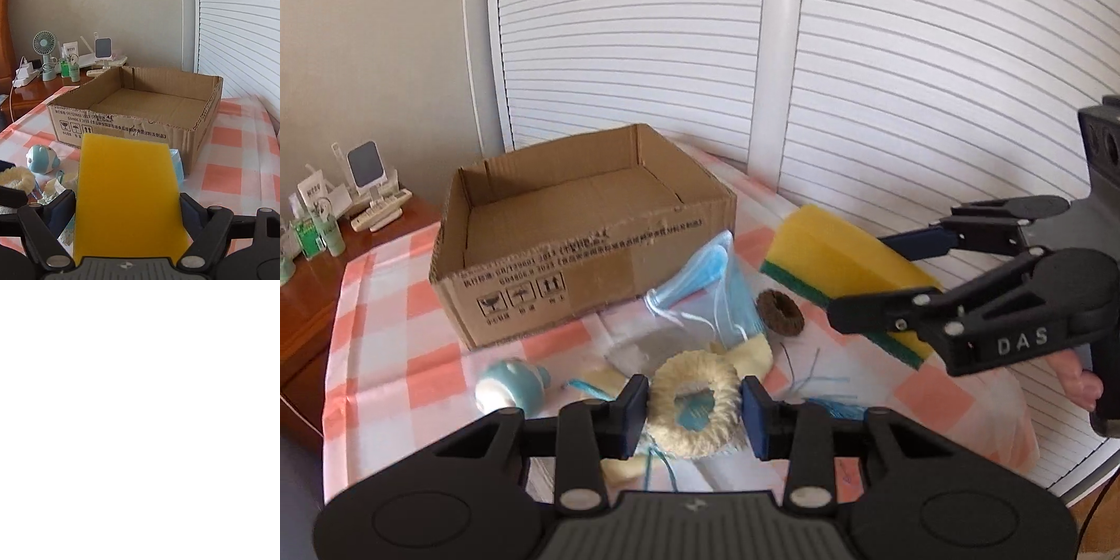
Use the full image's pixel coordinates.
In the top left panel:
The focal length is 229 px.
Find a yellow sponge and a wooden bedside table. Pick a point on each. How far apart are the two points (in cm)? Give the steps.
Yellow sponge: pixel (128, 192), depth ~ 12.7 cm
Wooden bedside table: pixel (35, 91), depth ~ 81.0 cm
Gap across the image ~ 41.2 cm
Depth gap = 81.0 - 12.7 = 68.3 cm
Distance = sqrt(gap across the image**2 + depth gap**2) = sqrt(41.2**2 + 68.3**2) = 79.8 cm
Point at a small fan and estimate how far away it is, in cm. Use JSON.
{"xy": [45, 44], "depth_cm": 84.0}
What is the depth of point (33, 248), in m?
0.061
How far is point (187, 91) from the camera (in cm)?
49.6
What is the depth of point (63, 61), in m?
0.864
